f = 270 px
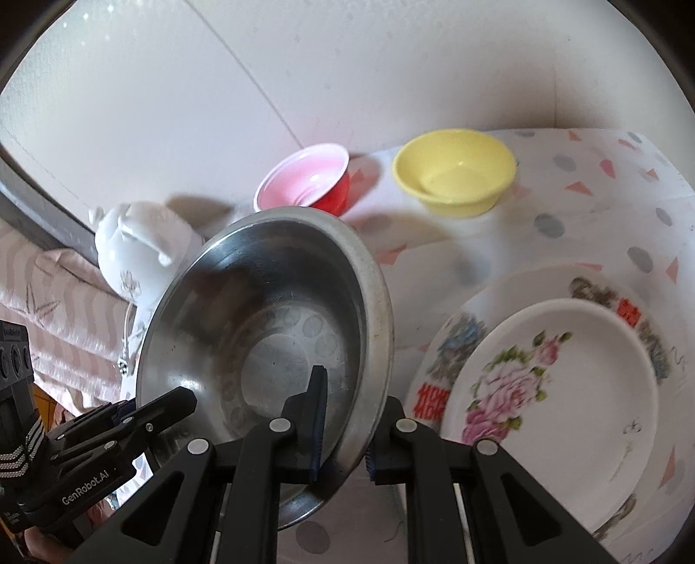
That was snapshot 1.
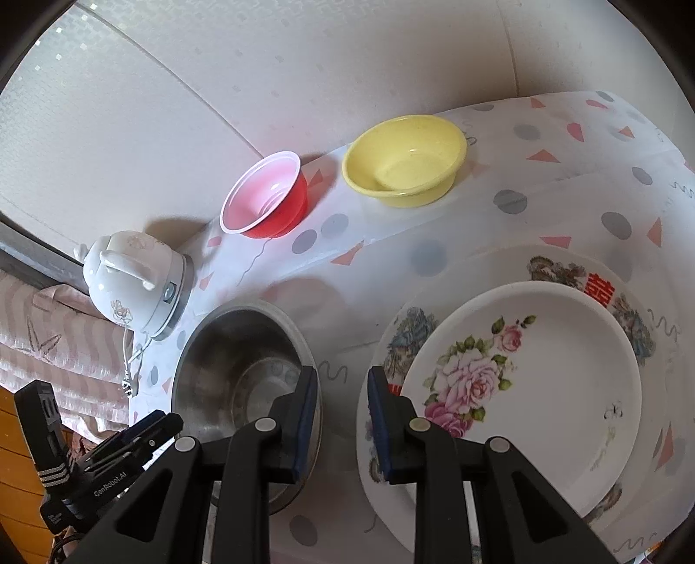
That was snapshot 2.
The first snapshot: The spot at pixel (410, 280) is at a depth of 8.2 in.
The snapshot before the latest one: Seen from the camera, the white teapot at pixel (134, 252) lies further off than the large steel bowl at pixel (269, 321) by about 3.4 in.
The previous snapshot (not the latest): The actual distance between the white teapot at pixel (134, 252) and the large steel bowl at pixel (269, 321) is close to 9.5 in.
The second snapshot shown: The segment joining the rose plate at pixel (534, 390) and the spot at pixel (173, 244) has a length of 21.4 in.
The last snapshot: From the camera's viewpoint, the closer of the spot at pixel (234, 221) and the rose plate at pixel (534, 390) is the rose plate at pixel (534, 390).
